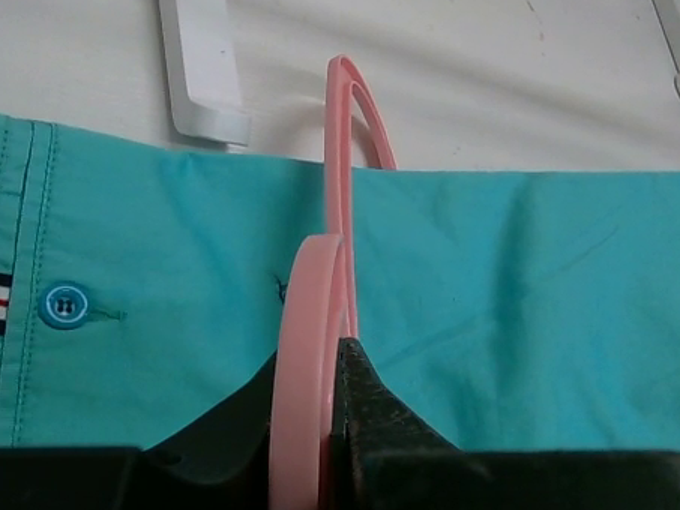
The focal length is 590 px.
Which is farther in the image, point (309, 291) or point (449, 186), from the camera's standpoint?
point (449, 186)

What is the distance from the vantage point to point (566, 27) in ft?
1.73

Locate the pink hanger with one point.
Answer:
(306,305)

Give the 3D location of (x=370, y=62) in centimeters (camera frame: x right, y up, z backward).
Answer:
(1.9, 12.3, -38.1)

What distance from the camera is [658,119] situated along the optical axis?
0.54 meters

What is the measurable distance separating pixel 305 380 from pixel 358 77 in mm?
259

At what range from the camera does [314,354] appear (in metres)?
0.09

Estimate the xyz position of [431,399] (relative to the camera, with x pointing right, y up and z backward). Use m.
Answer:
(0.040, -0.063, -0.253)

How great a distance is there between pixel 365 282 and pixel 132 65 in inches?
6.26

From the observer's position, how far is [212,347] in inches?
8.61

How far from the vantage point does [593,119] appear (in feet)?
1.59

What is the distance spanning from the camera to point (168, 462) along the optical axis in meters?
0.07

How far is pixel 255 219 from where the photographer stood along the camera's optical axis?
0.25 metres

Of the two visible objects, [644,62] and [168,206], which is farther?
[644,62]

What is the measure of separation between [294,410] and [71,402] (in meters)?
0.15

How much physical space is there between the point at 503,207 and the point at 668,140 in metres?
0.32

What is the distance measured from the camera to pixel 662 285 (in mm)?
298

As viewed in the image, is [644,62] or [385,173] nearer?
[385,173]
